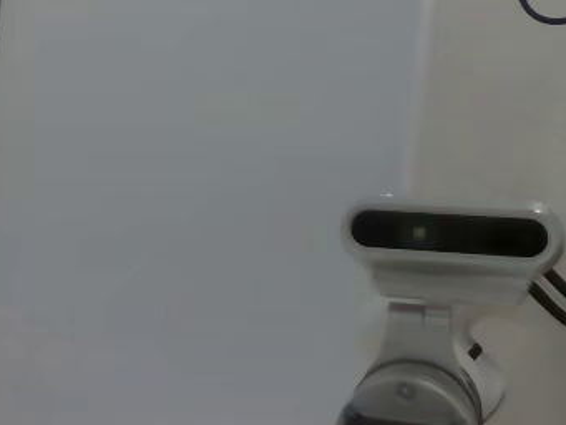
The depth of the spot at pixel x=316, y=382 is 83.3 centimetres.
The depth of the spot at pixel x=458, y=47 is 163.7 centimetres.
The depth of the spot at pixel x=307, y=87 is 83.6 centimetres.
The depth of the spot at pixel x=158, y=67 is 85.4 centimetres.
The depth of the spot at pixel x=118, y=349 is 85.6 centimetres.
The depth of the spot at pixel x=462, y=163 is 163.9 centimetres.
